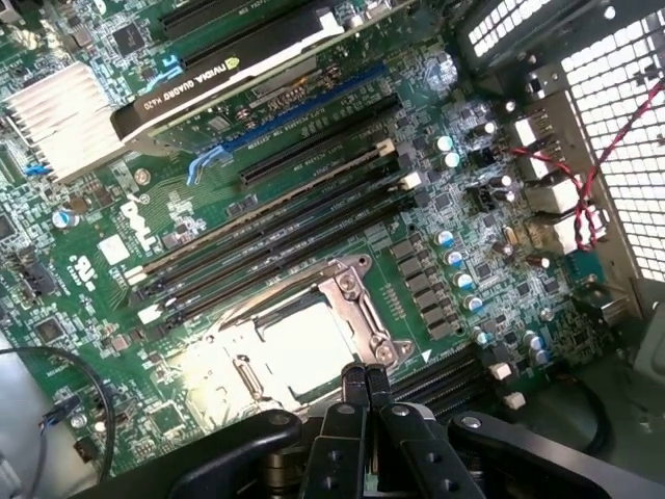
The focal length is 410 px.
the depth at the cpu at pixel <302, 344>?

8.7 inches

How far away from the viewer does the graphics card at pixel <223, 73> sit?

5.5 inches

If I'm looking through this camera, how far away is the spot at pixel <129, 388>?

8.9 inches

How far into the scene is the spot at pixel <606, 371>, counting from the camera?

9.1 inches

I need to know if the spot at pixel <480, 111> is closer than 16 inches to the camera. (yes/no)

yes

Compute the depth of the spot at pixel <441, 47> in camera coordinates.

8.3 inches

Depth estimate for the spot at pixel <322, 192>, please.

8.5 inches

